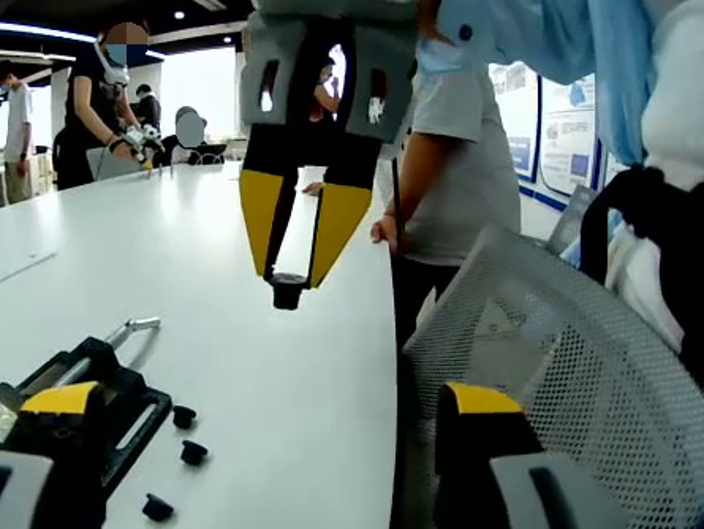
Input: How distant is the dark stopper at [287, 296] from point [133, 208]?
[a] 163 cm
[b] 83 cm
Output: [b] 83 cm
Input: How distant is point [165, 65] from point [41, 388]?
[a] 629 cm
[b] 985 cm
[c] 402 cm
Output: [a] 629 cm
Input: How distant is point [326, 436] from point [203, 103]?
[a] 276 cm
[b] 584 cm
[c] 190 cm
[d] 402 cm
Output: [b] 584 cm
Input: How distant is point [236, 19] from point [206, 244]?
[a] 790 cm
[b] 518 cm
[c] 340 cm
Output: [b] 518 cm
